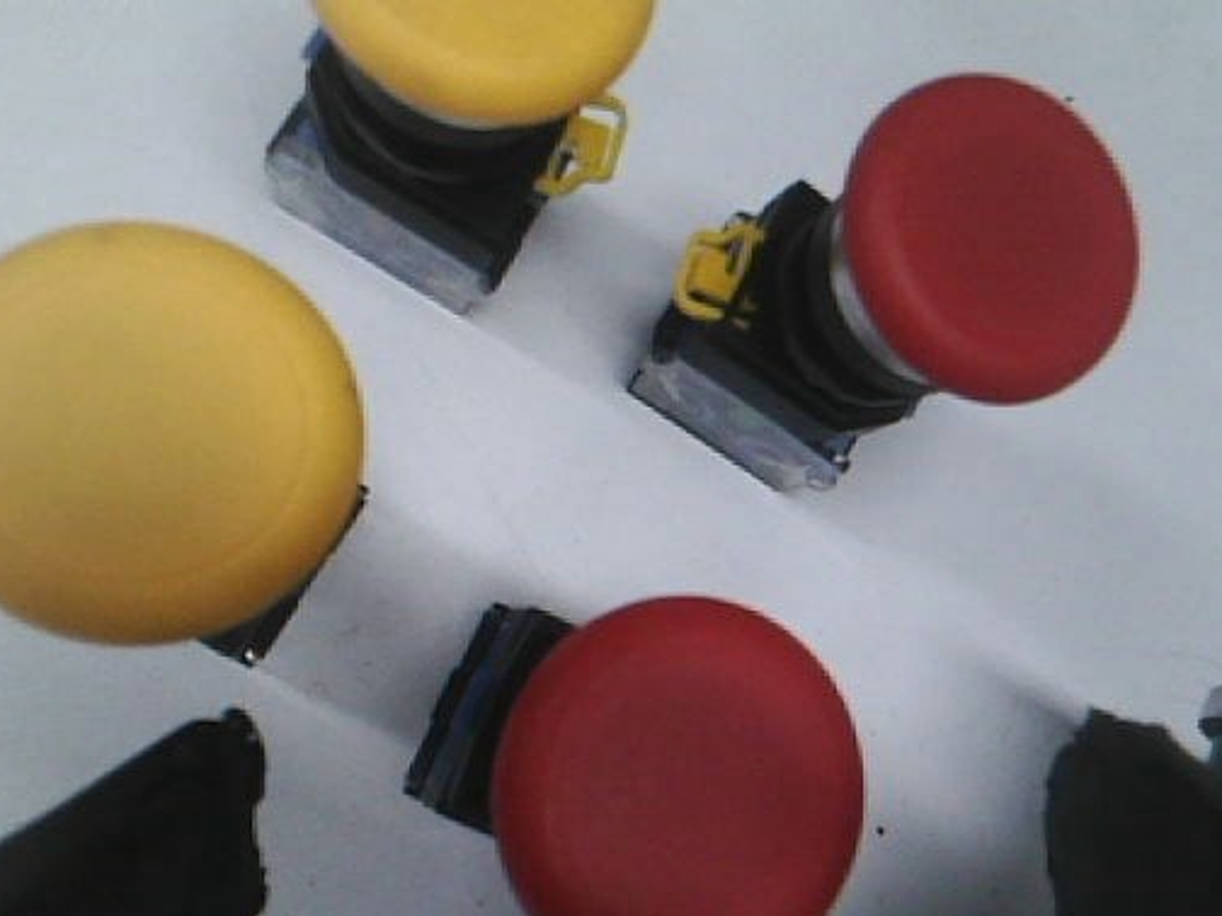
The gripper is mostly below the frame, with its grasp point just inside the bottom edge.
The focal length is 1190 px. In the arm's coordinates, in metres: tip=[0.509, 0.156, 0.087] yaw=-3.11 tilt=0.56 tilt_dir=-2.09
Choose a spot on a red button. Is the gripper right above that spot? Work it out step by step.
Red button: pixel (680, 752)
Going straight down, the gripper lands at: (656, 867)
Offset right in the picture ≈ 0.002 m
Offset up in the picture ≈ 0.012 m
Picture right, in the arm's axes = (cos(yaw), sin(yaw)) = (cos(-3.11), sin(-3.11)) = (-1.000, -0.032)
Picture up, in the arm's axes = (-sin(yaw), cos(yaw)) = (0.032, -1.000)
Move = offset right * picture right + offset up * picture up = 0.002 * (-1.000, -0.032) + 0.012 * (0.032, -1.000) = (-0.002, -0.012) m
New position = tip + move = (0.509, 0.156) + (-0.002, -0.012) = (0.507, 0.144) m
Distance to move = sqrt((-0.002)^2 + (-0.012)^2) = 0.012 m
Lined up (within 0.02 m)? 0.012 < 0.02, so yes
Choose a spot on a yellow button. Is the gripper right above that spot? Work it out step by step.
Yellow button: pixel (136, 425)
Going straight down, the gripper lands at: (656, 867)
Offset right in the picture ≈ -0.050 m
Offset up in the picture ≈ 0.040 m
Picture right, in the arm's axes = (cos(yaw), sin(yaw)) = (cos(-3.11), sin(-3.11)) = (-1.000, -0.032)
Picture up, in the arm's axes = (-sin(yaw), cos(yaw)) = (0.032, -1.000)
Move = offset right * picture right + offset up * picture up = -0.050 * (-1.000, -0.032) + 0.040 * (0.032, -1.000) = (0.051, -0.038) m
New position = tip + move = (0.509, 0.156) + (0.051, -0.038) = (0.560, 0.118) m
Distance to move = sqrt(0.051^2 + (-0.038)^2) = 0.064 m
Lined up (within 0.02 m)? 0.064 >= 0.02, so no
